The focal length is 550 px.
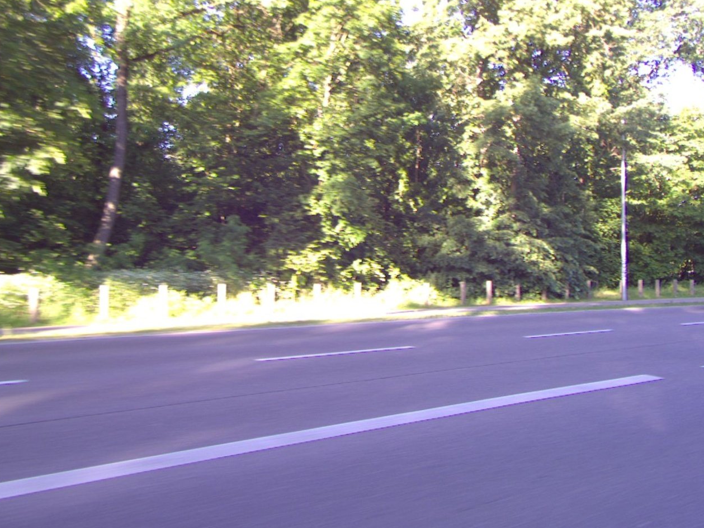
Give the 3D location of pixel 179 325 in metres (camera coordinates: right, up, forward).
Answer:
(-3.58, -1.23, 11.10)

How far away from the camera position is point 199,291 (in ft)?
57.5

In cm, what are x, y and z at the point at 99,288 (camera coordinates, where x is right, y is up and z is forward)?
(-708, -65, 1477)

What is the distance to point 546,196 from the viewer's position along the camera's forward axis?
28308 millimetres

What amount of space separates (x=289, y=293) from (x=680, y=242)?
30.7 metres

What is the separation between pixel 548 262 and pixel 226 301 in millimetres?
14447

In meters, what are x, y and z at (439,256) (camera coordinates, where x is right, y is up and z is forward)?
(3.54, 0.29, 23.11)

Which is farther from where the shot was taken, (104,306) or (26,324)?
(104,306)

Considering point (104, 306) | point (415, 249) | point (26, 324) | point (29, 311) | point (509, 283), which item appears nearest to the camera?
point (26, 324)

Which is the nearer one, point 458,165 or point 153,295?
point 153,295

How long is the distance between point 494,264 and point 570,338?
13.0m

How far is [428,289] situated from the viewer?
22.7 meters

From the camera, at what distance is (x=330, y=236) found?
19.8m

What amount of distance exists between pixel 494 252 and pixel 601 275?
11.9 meters

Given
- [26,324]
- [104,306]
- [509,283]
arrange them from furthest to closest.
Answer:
[509,283] > [104,306] > [26,324]

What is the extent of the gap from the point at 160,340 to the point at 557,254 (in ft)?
67.9

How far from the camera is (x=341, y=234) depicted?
20.2 m

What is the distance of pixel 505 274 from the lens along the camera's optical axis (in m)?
23.8

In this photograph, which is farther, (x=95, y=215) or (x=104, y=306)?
(x=95, y=215)

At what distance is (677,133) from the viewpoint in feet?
109

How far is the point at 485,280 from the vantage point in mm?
22544

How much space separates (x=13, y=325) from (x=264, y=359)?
727 cm

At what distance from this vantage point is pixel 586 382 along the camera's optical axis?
7.06 m
